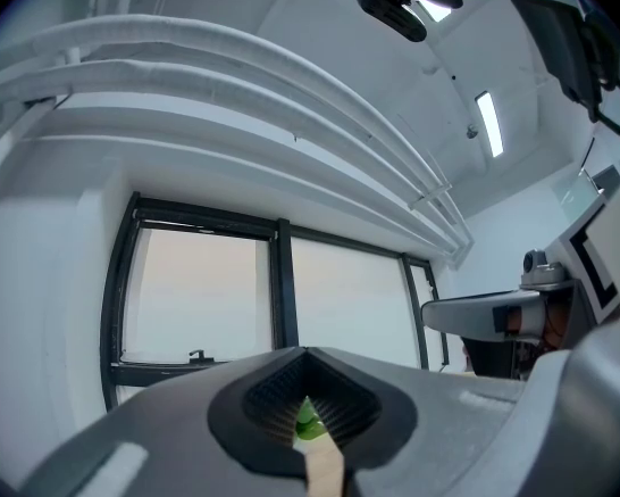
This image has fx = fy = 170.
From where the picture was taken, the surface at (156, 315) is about 58.3 centimeters away.
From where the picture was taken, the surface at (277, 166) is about 94.6 centimeters away.
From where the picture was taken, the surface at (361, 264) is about 152.2 centimeters away.
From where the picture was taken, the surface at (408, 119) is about 178.8 centimeters away.
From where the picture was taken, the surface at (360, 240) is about 155.0 centimeters away.
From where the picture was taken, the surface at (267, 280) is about 98.2 centimeters away.
